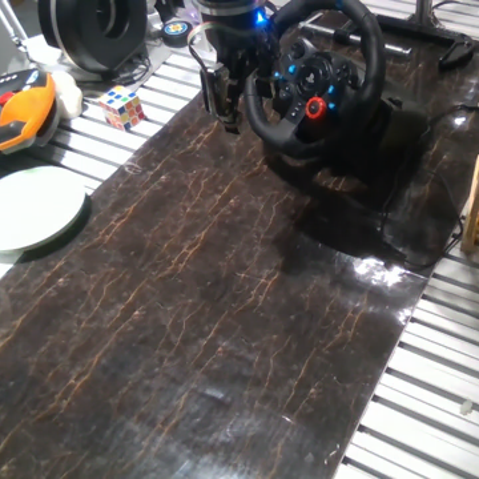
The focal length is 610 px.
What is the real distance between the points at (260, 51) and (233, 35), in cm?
6.7
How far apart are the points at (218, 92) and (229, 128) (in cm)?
6.7
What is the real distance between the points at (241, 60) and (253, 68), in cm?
3.7
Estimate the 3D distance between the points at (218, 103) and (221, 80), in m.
0.028
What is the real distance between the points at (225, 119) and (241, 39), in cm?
10.8
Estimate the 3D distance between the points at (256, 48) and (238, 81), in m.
0.050
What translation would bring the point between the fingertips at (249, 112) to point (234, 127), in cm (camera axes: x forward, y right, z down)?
-4.0, -1.4, 2.7
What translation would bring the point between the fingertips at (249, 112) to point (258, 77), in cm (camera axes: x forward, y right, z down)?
0.8, 1.2, -4.9
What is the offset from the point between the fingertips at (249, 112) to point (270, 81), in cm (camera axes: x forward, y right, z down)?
0.4, 2.9, -4.3
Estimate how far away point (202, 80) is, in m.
0.726
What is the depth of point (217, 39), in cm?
71.4
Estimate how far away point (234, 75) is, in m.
0.751
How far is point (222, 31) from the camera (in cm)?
70.3
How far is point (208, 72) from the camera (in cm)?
71.7
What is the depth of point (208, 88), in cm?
73.2
